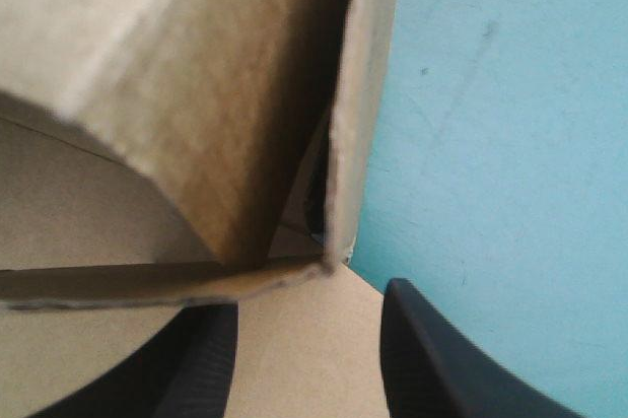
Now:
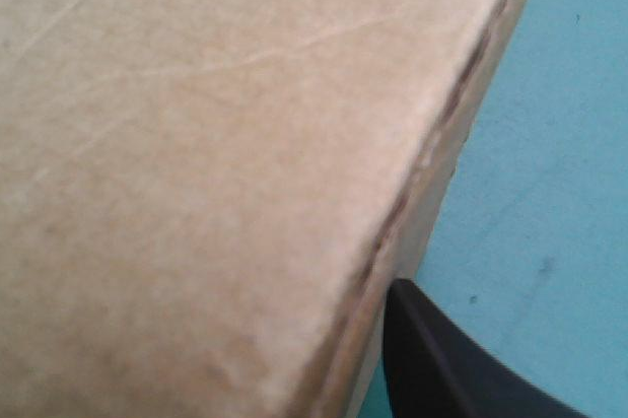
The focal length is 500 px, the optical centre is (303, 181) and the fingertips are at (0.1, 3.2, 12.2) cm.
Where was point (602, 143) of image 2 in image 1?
out of view
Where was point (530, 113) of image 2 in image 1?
out of view
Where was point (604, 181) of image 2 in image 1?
out of view
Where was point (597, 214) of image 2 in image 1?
out of view
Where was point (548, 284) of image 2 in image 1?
[491, 46]
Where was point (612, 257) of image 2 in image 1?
[549, 12]
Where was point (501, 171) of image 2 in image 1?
out of view
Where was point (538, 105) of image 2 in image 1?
out of view
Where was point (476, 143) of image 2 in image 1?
out of view
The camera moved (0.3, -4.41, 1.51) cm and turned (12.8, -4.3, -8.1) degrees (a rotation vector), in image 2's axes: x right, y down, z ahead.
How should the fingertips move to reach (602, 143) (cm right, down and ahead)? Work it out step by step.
In image 1: out of view, so can't triangulate
Depth by eye: about 25.7 cm
Right of the camera: about 15.2 cm
Down from the camera: about -1.9 cm
Offset = (right, down, depth) - fingertips = (15.2, -1.9, 25.7) - (0.1, 3.2, 12.2) = (15.1, -5.1, 13.5) cm
Between the fingers? no
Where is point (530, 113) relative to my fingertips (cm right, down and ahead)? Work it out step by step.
In image 1: out of view, so can't triangulate
Depth by eye: about 26.8 cm
Right of the camera: about 12.0 cm
Down from the camera: about -3.6 cm
Offset = (right, down, depth) - fingertips = (12.0, -3.6, 26.8) - (0.1, 3.2, 12.2) = (11.9, -6.8, 14.6) cm
Between the fingers? no
